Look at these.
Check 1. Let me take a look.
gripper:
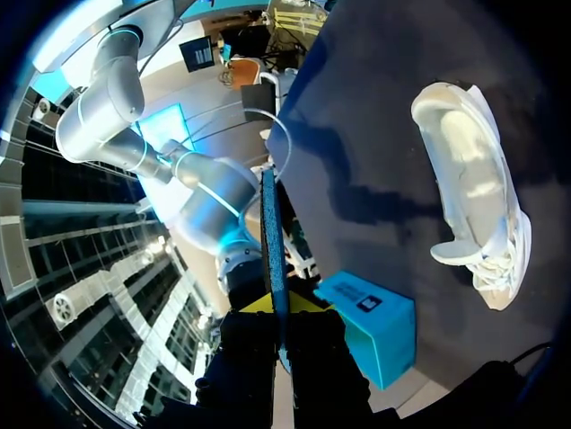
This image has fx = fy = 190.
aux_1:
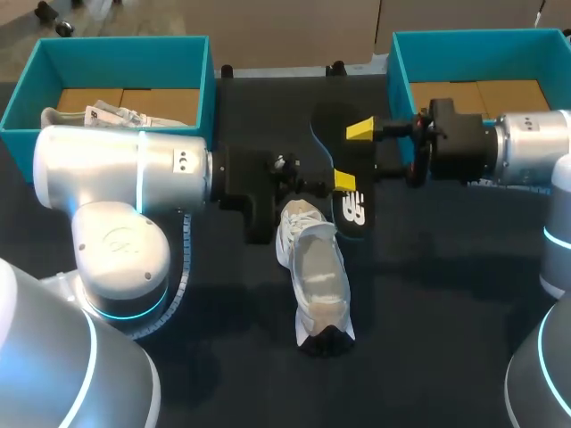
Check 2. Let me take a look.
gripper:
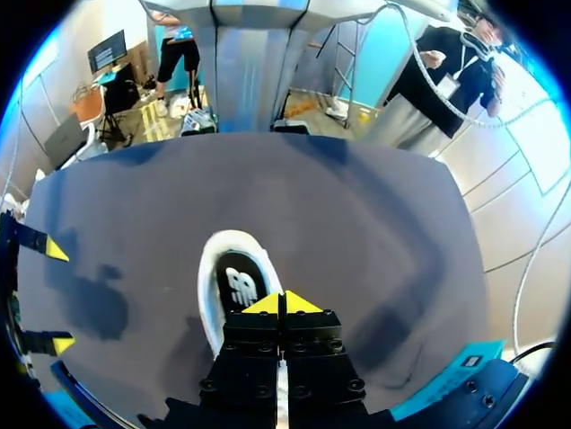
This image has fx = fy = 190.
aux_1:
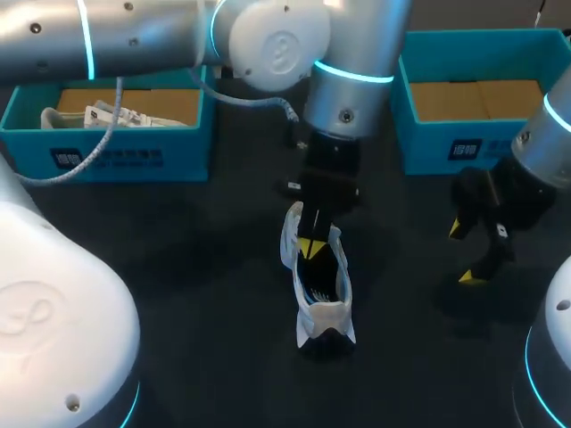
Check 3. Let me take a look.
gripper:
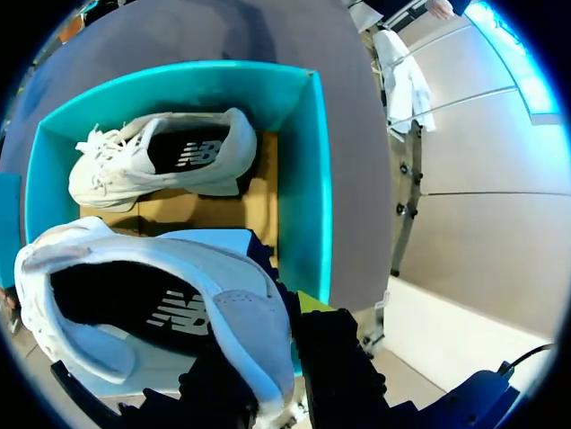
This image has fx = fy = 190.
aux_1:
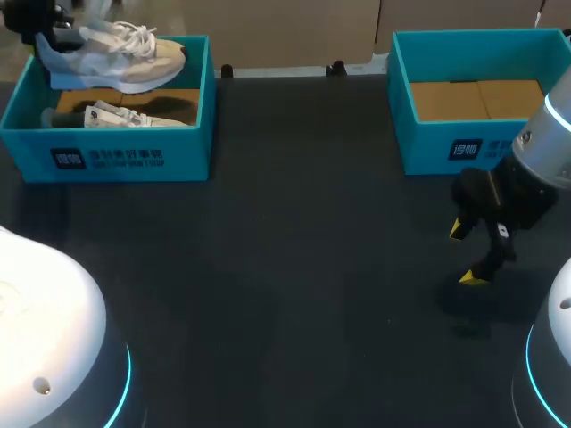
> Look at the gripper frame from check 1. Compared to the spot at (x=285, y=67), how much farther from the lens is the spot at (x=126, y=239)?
The spot at (x=126, y=239) sits deeper in the scene than the spot at (x=285, y=67), by 2.40 metres.
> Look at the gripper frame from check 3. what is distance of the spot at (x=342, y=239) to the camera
Seen from the camera, the spot at (x=342, y=239) lies at a depth of 0.31 metres.
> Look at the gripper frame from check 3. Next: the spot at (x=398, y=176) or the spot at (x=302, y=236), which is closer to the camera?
Out of the spot at (x=398, y=176) and the spot at (x=302, y=236), closest to the camera is the spot at (x=302, y=236).
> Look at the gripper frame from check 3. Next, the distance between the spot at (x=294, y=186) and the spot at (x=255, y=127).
distance from the spot at (x=294, y=186) to the spot at (x=255, y=127) is roughly 0.12 metres
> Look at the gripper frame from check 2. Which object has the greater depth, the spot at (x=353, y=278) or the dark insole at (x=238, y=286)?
Between the spot at (x=353, y=278) and the dark insole at (x=238, y=286), the more distant from the lens is the spot at (x=353, y=278).
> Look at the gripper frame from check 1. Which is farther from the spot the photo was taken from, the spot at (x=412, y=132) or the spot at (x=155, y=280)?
From the camera's viewpoint, the farther of the spot at (x=412, y=132) and the spot at (x=155, y=280) is the spot at (x=155, y=280).
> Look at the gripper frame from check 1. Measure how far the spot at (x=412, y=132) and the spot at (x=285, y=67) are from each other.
Measured point to point, the spot at (x=412, y=132) and the spot at (x=285, y=67) are 1.98 metres apart.
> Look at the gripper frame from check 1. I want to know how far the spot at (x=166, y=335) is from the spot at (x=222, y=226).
Between the spot at (x=166, y=335) and the spot at (x=222, y=226), the distance is 5.73 metres.
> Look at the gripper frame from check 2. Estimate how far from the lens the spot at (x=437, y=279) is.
The estimated depth of the spot at (x=437, y=279) from the camera is 0.32 metres.
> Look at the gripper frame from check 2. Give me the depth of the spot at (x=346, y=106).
The range from the camera to the spot at (x=346, y=106) is 1.76 metres.
